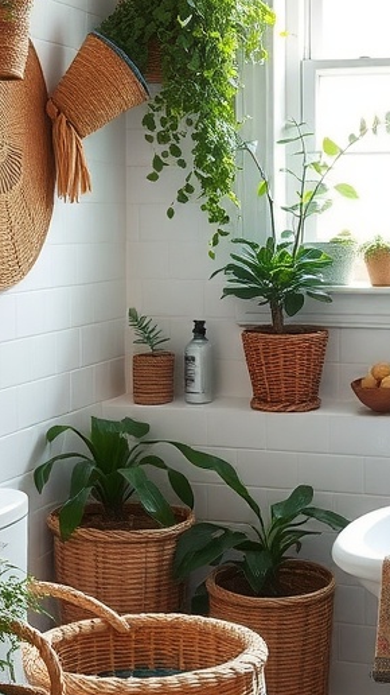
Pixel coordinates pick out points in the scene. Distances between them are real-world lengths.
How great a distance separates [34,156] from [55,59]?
13.9 inches

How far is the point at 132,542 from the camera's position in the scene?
3409 millimetres

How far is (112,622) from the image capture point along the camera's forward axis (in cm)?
282

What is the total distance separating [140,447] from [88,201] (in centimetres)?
76

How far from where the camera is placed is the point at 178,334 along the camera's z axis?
13.1 feet

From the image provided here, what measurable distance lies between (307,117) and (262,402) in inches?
37.5

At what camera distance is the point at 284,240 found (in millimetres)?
3873

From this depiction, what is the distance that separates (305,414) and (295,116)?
1.00 meters

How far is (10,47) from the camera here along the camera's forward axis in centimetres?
285

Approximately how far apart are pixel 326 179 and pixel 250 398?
29.0 inches

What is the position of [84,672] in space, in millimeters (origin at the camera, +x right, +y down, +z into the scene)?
(-256, 755, 2967)

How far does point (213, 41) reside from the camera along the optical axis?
3553mm

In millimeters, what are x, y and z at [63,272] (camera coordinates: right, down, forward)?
(-377, -216, 3593)

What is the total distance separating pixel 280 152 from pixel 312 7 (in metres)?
0.50

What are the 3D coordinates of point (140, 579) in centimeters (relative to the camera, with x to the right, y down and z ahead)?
(-14, 62, 341)

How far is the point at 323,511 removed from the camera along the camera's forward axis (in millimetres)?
3447

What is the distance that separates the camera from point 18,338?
3.33 metres

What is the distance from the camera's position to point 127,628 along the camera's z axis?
9.34 ft
